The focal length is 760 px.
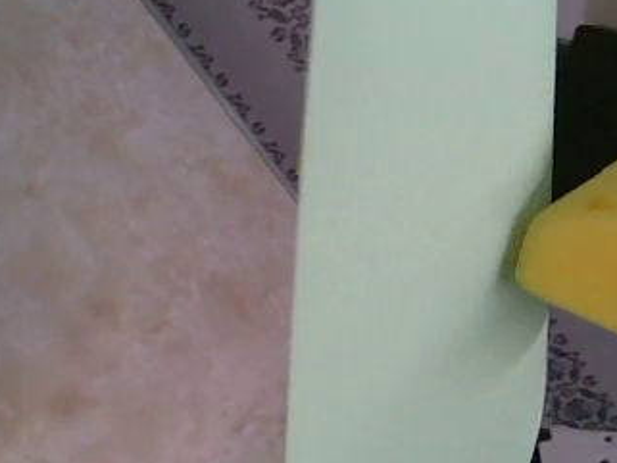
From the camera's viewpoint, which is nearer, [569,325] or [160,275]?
[160,275]

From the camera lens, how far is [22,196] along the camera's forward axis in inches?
17.78

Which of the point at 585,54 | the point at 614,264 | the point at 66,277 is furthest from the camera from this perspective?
the point at 66,277

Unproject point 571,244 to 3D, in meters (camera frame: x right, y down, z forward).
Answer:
(0.043, 0.002, 0.126)

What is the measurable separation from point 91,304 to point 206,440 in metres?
0.114

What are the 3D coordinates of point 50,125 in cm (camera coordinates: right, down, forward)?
(-17.0, -7.0, 50.1)

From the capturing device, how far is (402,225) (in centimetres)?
10.4

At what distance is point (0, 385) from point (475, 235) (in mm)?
329

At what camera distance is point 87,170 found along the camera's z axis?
507mm

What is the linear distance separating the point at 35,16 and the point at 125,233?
6.75 inches

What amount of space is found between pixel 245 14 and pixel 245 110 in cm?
9.3

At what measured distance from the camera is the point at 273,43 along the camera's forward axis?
28.96 inches

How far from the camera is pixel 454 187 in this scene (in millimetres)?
114

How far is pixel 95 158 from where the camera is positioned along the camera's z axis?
0.518 m

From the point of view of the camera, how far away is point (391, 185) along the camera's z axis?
101 millimetres

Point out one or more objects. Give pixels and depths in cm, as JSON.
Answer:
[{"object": "sheet", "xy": [421, 206], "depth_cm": 10.7}]

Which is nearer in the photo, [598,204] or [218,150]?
[598,204]

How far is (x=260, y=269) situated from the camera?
608mm
